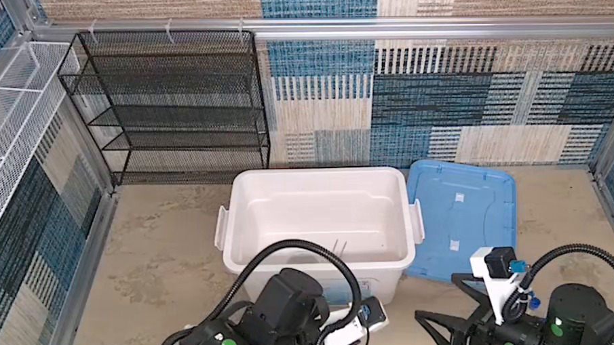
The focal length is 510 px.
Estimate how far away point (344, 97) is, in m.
1.128
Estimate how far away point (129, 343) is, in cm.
95.3
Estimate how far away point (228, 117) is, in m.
1.148
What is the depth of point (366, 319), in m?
0.637
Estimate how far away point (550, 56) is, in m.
1.065
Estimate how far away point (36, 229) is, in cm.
97.9
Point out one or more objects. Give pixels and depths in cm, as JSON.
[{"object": "black wire shelf rack", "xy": [155, 104], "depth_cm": 111.7}]
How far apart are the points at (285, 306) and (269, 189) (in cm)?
48.5
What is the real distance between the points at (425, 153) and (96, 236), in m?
0.797
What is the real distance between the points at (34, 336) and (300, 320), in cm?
64.1
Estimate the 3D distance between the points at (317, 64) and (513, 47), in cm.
40.1
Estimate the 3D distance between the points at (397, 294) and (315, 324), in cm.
32.3
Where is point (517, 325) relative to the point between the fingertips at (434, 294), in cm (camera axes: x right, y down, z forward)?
8.5, 2.5, -8.9
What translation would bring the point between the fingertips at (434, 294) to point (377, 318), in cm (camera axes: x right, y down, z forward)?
-8.7, 1.8, -8.9
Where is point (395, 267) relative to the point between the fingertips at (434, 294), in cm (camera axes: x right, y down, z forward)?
-3.8, -2.6, 14.6
